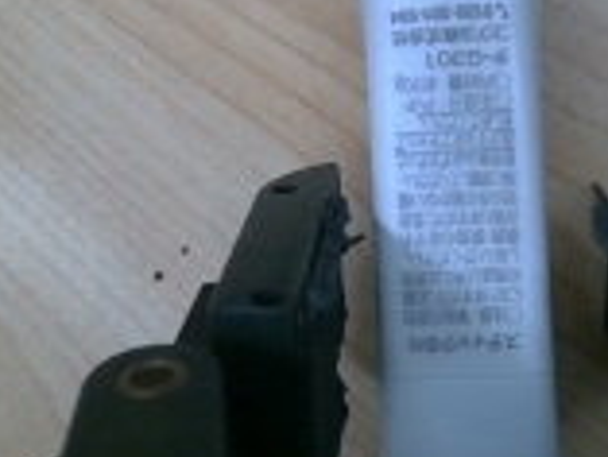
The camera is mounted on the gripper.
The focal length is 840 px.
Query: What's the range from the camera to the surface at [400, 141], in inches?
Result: 3.6 in
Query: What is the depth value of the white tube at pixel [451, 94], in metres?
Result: 0.090 m
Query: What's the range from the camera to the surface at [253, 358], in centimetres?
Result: 7.0 cm
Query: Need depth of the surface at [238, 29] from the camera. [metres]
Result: 0.119 m
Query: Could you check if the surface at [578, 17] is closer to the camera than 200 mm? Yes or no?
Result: yes
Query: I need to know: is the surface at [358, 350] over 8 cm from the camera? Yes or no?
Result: yes
